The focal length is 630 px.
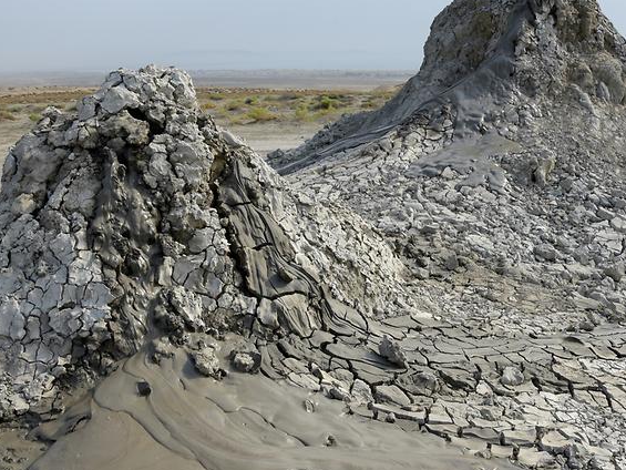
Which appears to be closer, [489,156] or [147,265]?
[147,265]

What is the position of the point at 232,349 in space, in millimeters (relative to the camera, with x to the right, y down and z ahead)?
(-492, 707, 3925)

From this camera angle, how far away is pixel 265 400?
369cm

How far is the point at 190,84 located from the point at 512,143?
4.70 metres

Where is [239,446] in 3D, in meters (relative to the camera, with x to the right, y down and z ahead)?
(-0.38, 1.12, 3.37)

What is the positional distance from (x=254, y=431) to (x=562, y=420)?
1883 millimetres

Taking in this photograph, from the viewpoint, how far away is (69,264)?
388cm

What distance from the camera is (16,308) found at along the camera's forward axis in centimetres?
377

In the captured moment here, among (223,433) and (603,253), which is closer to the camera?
(223,433)

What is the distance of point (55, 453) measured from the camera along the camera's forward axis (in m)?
3.34

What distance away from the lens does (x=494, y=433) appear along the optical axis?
3608 mm

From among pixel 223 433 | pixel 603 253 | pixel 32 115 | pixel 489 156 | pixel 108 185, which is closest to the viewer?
pixel 223 433

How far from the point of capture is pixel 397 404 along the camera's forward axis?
12.6ft

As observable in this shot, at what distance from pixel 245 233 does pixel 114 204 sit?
0.85 m

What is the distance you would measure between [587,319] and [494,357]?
1.30 meters

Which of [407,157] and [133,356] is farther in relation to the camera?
[407,157]

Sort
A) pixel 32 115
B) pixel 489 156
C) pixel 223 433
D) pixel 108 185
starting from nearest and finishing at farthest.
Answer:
pixel 223 433 < pixel 108 185 < pixel 489 156 < pixel 32 115

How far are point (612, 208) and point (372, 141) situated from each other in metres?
3.30

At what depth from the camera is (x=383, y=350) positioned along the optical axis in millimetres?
4172

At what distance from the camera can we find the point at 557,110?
8.39m

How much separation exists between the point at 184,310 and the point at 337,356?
1.03 meters

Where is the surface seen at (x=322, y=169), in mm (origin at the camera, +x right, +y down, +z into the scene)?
(141, -869, 8328)

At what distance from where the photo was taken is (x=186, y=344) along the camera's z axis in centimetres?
385
